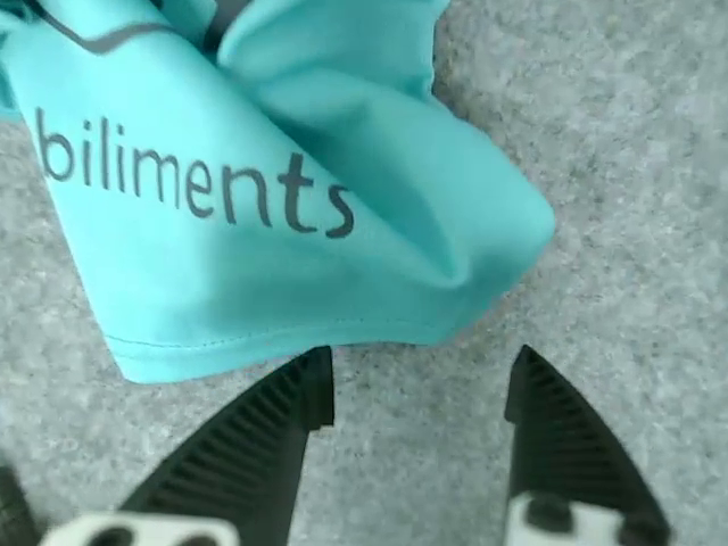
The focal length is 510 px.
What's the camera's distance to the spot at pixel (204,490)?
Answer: Maybe 8.6 cm.
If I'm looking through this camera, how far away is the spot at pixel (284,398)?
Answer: The spot at pixel (284,398) sits about 11.1 cm away.
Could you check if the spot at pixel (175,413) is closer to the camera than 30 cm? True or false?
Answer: true
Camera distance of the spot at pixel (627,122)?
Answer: Around 15.8 cm.
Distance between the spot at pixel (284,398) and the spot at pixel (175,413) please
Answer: roughly 8.1 cm
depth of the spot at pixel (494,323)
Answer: About 16.5 cm.
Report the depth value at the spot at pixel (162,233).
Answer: I'd estimate 14.4 cm.
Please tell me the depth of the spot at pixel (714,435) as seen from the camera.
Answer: That's 16.3 cm.
